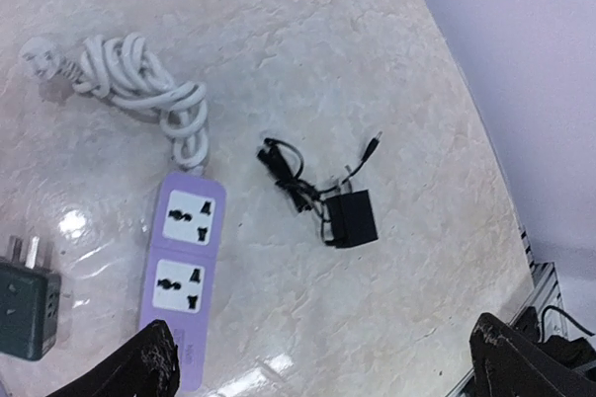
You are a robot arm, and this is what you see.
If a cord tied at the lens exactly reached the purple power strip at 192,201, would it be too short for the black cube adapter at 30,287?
no
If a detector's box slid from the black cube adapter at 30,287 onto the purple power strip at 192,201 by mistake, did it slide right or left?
right
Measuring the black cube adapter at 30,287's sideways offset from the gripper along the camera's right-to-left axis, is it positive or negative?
positive
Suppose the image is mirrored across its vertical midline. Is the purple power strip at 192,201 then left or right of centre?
right
